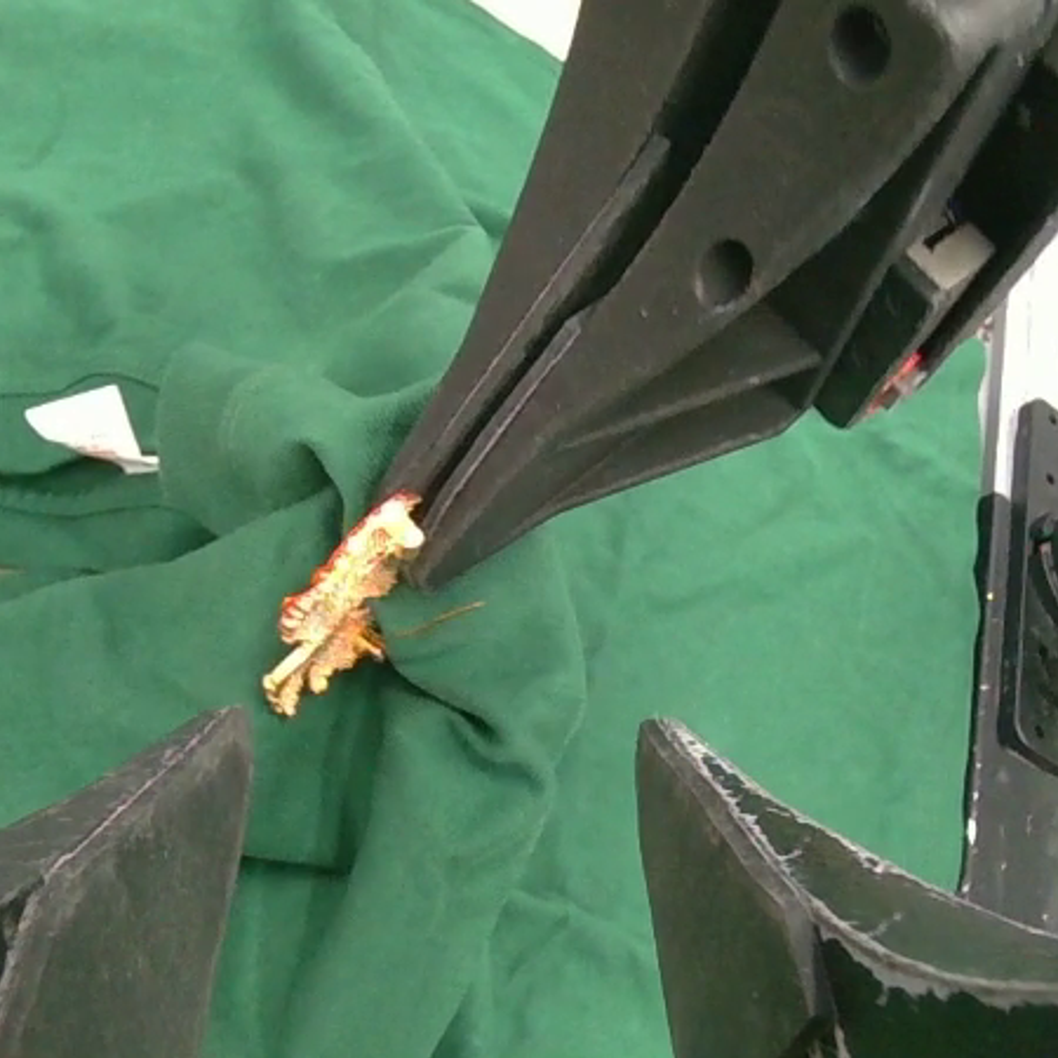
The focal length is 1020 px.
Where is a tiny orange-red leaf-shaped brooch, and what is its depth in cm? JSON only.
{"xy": [330, 635], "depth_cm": 16.9}
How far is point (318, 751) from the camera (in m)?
0.187
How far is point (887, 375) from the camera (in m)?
0.169
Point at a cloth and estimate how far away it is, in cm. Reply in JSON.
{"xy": [12, 201], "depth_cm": 28.0}
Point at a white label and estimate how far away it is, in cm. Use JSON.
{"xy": [81, 422], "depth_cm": 23.3}
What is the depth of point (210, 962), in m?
0.126
